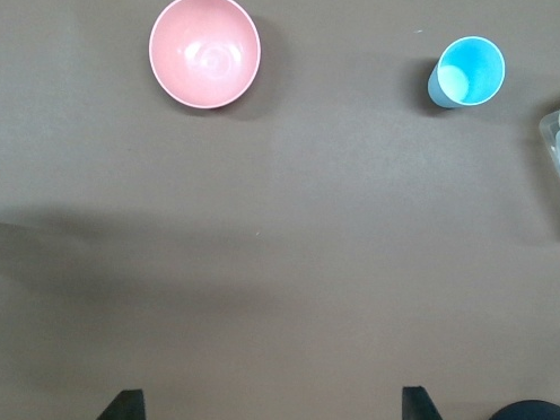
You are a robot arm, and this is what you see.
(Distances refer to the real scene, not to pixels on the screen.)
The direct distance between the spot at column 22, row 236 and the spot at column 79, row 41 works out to 28 cm.
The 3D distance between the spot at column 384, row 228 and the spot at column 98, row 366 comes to 46 cm.
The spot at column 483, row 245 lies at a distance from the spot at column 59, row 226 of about 59 cm.
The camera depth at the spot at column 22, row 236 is 63 cm.
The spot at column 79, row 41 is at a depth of 60 cm.
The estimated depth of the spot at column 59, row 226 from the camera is 62 cm.
